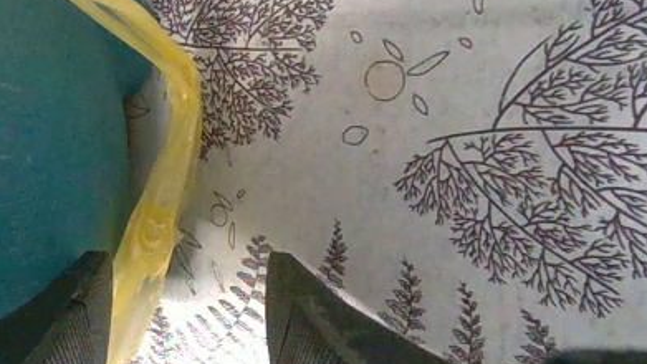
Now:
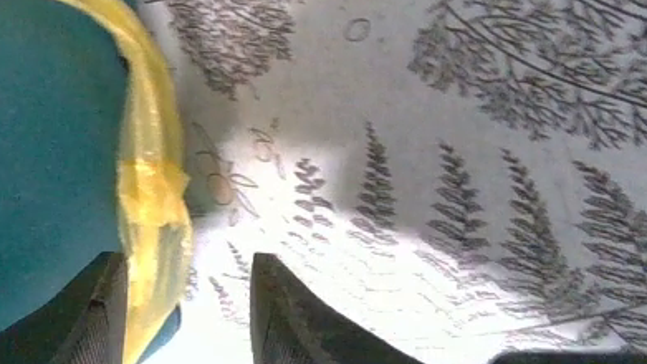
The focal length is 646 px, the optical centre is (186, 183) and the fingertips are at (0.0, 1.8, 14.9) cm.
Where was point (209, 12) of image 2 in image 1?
[206, 70]
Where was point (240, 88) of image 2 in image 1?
[215, 150]
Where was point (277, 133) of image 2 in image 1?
[239, 203]
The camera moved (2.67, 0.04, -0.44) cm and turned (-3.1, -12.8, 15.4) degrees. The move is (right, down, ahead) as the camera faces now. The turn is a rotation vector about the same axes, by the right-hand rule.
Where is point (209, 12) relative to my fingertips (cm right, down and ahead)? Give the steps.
Same point in image 1: (206, 70)
Lens distortion: small
With the camera's turn undone = (206, 70) rotated by (3.1, 12.8, -15.4) degrees = (316, 9)
Shift in x = 316 - 209 = 107 px
Pixels from centre = 316 - 186 = 130 px
Depth = (focal length * move right - pixels from centre * move ahead) / shift = (646 * 2.67 - 130 * (-0.44)) / 107 = (1724.82 - (-57.2)) / 107 = 1782.02 / 107 = 16.7 cm
Right of the camera = (x - centre x) * depth / focal length = (209 - 186) * 16.7 / 646 = 0.6 cm
Down from the camera = (y - centre y) * depth / focal length = (12 - 183) * 16.7 / 646 = -4.4 cm
From the fingertips = (right, down, depth) - fingertips = (0.6, -4.4, 16.7) - (0.0, 1.8, 14.9) = (0.6, -6.2, 1.8) cm
If I closed now, would that point be between the fingertips? no
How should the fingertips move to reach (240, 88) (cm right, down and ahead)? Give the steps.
Same point in image 1: (215, 150)
Lens distortion: small
With the camera's turn undone = (215, 150) rotated by (3.1, 12.8, -15.4) degrees = (347, 87)
Shift in x = 347 - 240 = 107 px
Pixels from centre = 347 - 186 = 161 px
Depth = (focal length * move right - pixels from centre * move ahead) / shift = (646 * 2.67 - 161 * (-0.44)) / 107 = (1724.82 - (-70.84)) / 107 = 1795.66 / 107 = 16.8 cm
Right of the camera = (x - centre x) * depth / focal length = (240 - 186) * 16.8 / 646 = 1.4 cm
Down from the camera = (y - centre y) * depth / focal length = (88 - 183) * 16.8 / 646 = -2.5 cm
From the fingertips = (right, down, depth) - fingertips = (1.4, -2.5, 16.8) - (0.0, 1.8, 14.9) = (1.4, -4.3, 1.9) cm
If I closed now, would that point be between the fingertips? no
